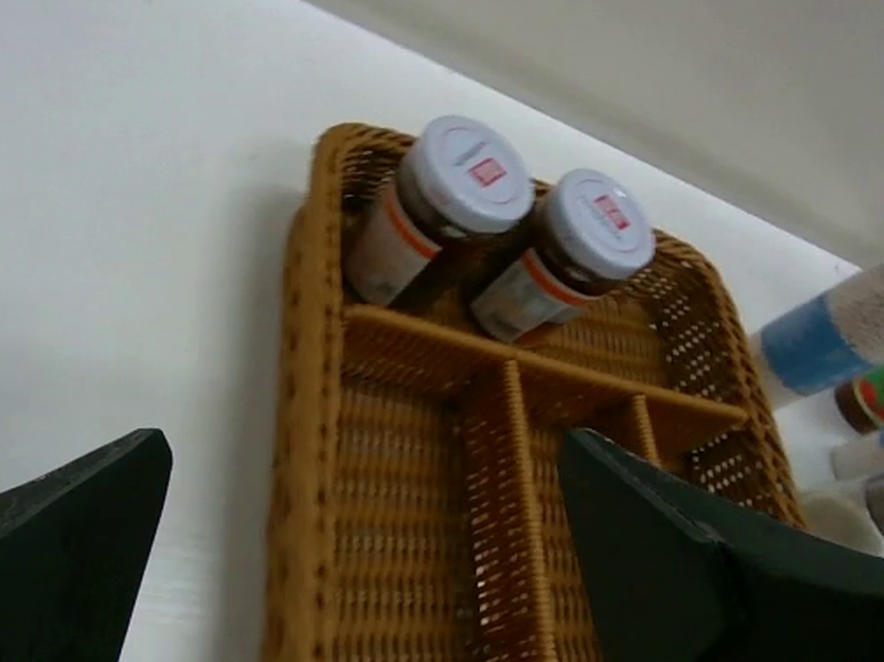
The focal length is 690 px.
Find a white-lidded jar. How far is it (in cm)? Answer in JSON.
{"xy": [459, 192], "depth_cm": 30.4}
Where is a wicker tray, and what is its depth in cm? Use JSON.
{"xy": [433, 645], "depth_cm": 30.0}
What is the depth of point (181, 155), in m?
0.38
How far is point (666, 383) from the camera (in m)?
0.46
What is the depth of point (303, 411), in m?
0.27
